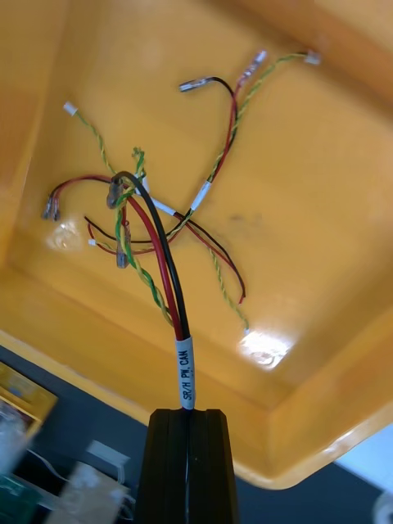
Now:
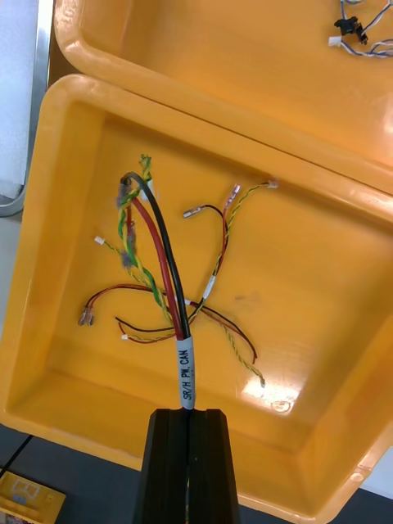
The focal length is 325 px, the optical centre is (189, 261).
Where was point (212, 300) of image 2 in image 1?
[202, 214]
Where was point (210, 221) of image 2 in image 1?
[215, 102]
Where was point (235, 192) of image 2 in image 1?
[257, 62]
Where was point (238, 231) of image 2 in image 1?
[251, 123]
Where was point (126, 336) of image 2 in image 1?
[94, 242]
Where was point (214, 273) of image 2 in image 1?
[210, 179]
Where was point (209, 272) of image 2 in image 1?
[203, 175]
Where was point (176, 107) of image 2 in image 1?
out of view
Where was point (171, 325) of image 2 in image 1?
[148, 237]
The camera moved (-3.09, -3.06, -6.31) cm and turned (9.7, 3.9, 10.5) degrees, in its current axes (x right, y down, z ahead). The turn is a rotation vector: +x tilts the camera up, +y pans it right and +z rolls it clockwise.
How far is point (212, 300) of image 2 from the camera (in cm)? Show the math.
Same point in image 1: (202, 214)
Lens distortion: small
Corrected for the turn = (202, 214) rotated by (-9.7, -3.9, -10.5) degrees = (176, 270)
Shift in x = 176 − 212 = -36 px
Pixels from centre = 176 − 189 = -13 px
Depth = (focal length × move right − pixels from centre × move ahead) ÷ shift = (325 × (-3.09) − (-13) × (-6.31)) ÷ (-36) = (-1004.25 − 82.03) ÷ (-36) = -1086.28 ÷ (-36) = 30.2 cm
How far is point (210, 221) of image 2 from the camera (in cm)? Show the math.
Same point in image 1: (215, 102)
Lens distortion: small
Corrected for the turn = (215, 102) rotated by (-9.7, -3.9, -10.5) degrees = (169, 165)
Shift in y = 165 − 221 = -56 px
Pixels from centre = 165 − 261 = -96 px
Depth = (focal length × move down − pixels from centre × move ahead) ÷ shift = (325 × (-3.06) − (-96) × (-6.31)) ÷ (-56) = (-994.5 − 605.76) ÷ (-56) = -1600.26 ÷ (-56) = 28.6 cm
